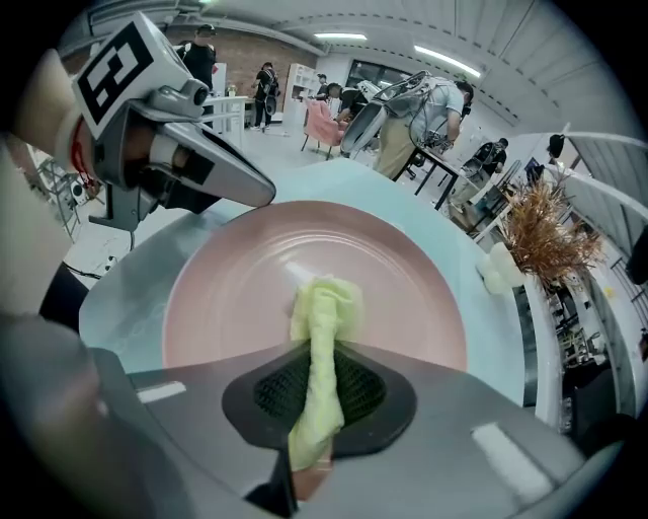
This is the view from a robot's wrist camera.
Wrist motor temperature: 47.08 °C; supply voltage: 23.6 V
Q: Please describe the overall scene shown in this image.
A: A wide-angle view shows a gripper holding a pale yellow-green item over a pink plate on a light blue table. Another gripper bearing a black-and-white marker is visible at the upper left. Several people, chairs and tables occupy the bright room behind, and a dried brown plant stands to the right.
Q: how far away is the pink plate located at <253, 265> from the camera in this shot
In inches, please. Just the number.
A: 5.3
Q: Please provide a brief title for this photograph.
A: Gripper Working at a Table
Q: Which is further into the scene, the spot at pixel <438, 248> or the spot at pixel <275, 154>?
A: spot at pixel <275, 154>
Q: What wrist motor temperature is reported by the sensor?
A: The reported wrist motor temperature is 47.08 °C.
